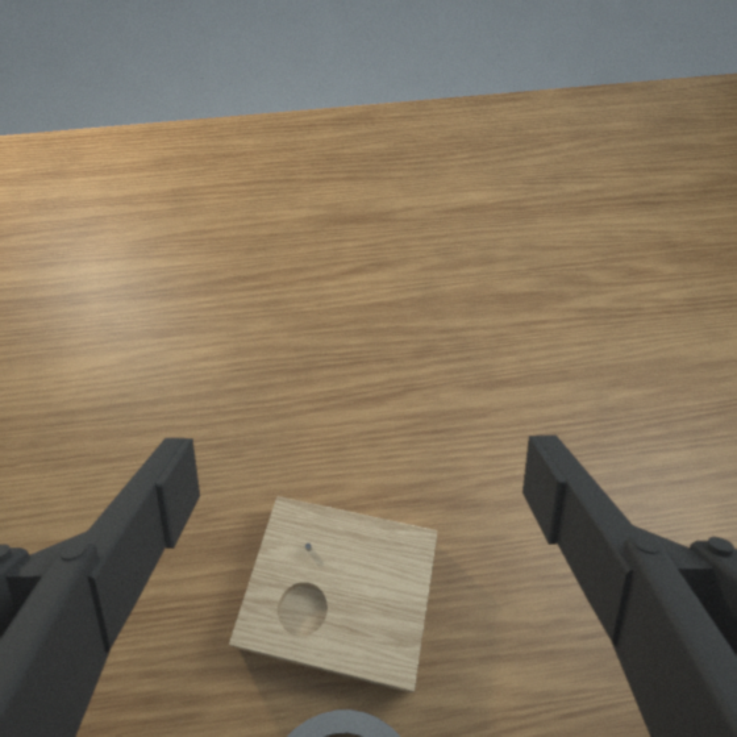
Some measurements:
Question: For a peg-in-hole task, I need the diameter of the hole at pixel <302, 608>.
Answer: 1.3 inches

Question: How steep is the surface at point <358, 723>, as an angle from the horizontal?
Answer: 0 deg

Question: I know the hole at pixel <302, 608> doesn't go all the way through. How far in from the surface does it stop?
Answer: 0.4 inches

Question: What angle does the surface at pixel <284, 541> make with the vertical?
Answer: 90 deg

